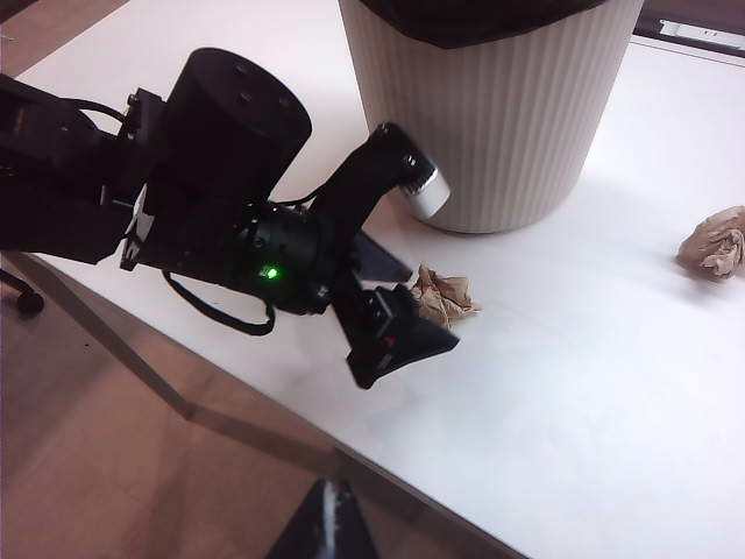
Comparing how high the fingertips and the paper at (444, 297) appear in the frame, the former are lower.
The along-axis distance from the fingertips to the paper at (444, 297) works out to 280 millimeters.
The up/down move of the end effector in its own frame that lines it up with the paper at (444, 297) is 145 millimeters down.
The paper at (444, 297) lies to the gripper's right.
